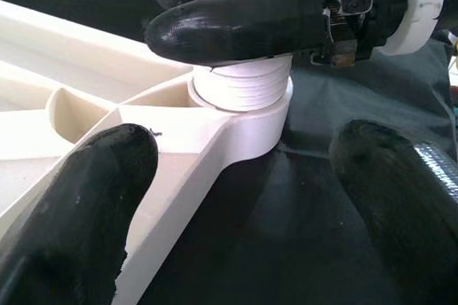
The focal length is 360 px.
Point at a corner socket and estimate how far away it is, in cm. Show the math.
Position in the image: (239, 100)
Edges: (189, 92), (287, 81)
Size in pixels = sqrt((287 - 189)**2 + (92 - 81)**2) = 99 px
Physical size ~ 4.9 cm
Depth = focal length * physical size / size in pixels = 360 * 4.9 / 99 = 17.8 cm
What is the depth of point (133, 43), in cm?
22.0
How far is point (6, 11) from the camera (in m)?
0.249
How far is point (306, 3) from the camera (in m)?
0.127
